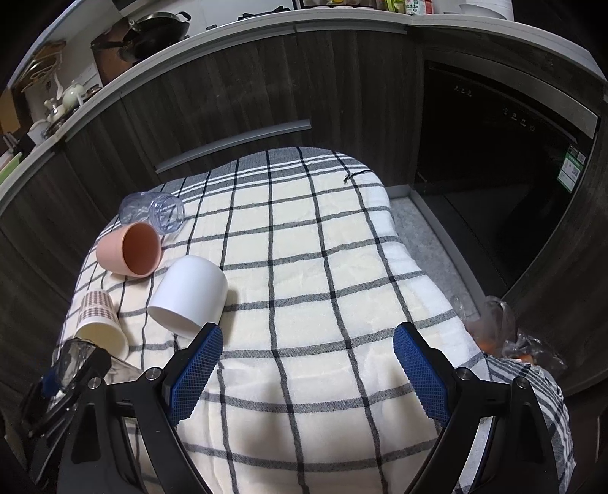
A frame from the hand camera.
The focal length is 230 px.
[INFO] camera depth of point (x=469, y=182) (inches): 21.2
[INFO] measured distance point (x=271, y=68) to point (x=488, y=146) (inches): 25.0
[INFO] point (x=352, y=246) z distance from camera (inches): 9.9
[INFO] point (x=269, y=372) distance to camera (inches): 7.1
